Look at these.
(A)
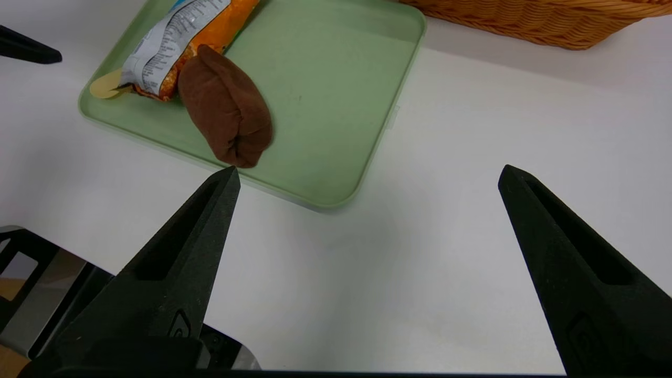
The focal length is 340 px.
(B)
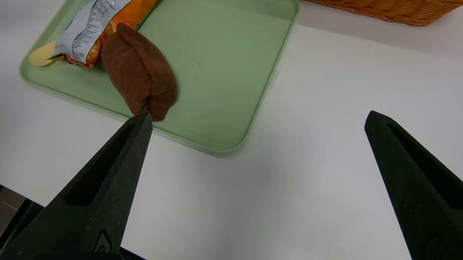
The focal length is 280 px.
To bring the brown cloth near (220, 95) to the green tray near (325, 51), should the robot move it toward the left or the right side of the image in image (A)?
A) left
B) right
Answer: B
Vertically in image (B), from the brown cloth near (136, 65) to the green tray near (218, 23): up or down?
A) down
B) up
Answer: B
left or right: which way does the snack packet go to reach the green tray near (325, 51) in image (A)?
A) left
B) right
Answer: B
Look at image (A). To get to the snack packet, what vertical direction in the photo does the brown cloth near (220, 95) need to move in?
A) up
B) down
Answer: A
